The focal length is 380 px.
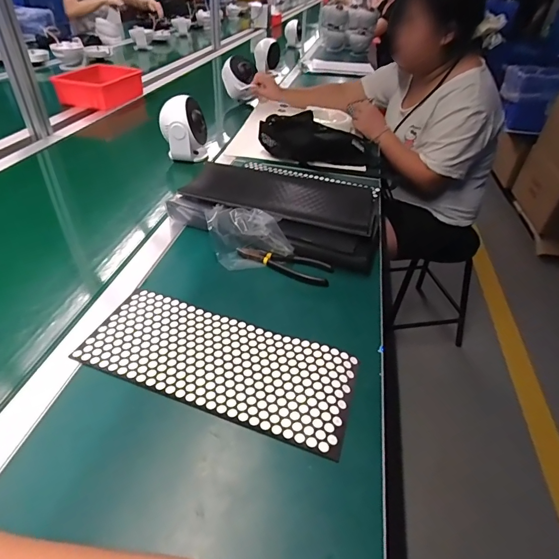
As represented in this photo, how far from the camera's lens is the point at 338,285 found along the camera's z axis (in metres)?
0.582

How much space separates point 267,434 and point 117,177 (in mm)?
1097

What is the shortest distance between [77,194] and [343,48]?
184.3 cm

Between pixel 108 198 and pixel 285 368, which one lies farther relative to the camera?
pixel 108 198

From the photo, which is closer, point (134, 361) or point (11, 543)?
point (11, 543)

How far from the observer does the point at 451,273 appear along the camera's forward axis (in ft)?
4.755

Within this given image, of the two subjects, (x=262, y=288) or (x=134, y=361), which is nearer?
(x=134, y=361)

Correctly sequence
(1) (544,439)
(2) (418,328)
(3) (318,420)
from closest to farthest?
(3) (318,420), (1) (544,439), (2) (418,328)

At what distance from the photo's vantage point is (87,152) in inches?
46.36

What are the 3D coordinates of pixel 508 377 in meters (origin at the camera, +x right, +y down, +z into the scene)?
(0.869, 0.371, 1.452)

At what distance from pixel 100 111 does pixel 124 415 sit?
1063 mm

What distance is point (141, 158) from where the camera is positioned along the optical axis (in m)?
1.224

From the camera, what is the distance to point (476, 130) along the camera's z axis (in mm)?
952

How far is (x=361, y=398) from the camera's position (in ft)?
1.417

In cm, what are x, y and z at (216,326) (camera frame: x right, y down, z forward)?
(-8.2, 6.2, 49.8)

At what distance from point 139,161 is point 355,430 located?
111.5 cm

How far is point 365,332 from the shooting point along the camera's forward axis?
1.699 feet

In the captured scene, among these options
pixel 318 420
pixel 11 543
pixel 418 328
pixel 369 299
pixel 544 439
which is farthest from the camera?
pixel 418 328

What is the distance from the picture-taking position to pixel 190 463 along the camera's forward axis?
36.8cm

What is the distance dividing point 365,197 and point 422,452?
1.272 metres

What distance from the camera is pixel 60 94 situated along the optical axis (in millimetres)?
1138

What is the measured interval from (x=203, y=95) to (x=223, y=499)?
2.201 m

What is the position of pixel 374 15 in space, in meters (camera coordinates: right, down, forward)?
(0.549, -1.528, 2.216)
